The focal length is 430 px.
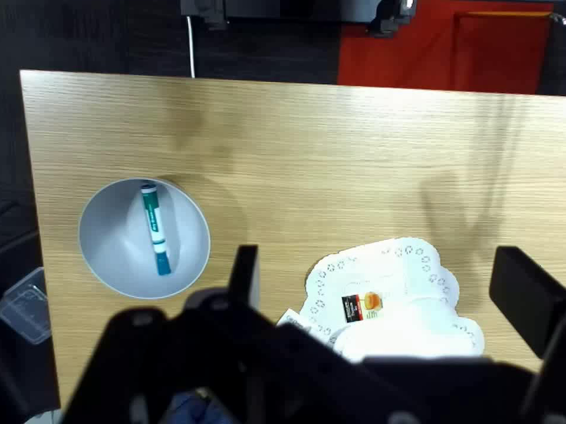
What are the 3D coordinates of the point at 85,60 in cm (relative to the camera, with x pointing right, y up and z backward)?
(-57.3, 44.2, -127.5)

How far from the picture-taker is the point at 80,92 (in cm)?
58.3

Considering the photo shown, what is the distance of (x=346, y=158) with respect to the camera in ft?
2.018

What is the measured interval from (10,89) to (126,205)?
37.05 inches

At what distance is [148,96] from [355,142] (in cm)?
29.0

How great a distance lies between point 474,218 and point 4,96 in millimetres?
1325

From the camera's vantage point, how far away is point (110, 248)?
0.617m

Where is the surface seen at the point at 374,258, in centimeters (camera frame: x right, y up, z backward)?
(13.9, -7.1, -65.5)

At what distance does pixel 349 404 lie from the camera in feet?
0.238

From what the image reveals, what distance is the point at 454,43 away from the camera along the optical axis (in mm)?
1367

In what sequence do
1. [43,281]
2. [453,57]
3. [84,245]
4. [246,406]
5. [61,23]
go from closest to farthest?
1. [246,406]
2. [84,245]
3. [43,281]
4. [61,23]
5. [453,57]

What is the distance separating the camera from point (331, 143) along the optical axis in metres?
0.609

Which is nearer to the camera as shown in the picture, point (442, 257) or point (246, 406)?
point (246, 406)

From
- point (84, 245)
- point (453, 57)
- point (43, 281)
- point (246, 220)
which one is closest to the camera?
point (84, 245)

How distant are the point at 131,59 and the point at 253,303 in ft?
4.318

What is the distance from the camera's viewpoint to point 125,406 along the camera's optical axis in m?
0.081

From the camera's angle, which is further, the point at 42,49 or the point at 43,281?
the point at 42,49

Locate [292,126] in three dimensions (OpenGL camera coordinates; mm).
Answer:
(14, 119, -601)

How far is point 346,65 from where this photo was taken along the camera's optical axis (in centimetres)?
137.5

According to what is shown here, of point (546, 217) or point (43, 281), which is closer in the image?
point (546, 217)

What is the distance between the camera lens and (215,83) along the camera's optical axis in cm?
58.4

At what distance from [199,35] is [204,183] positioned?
885 millimetres

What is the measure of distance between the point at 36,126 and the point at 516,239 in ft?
2.326
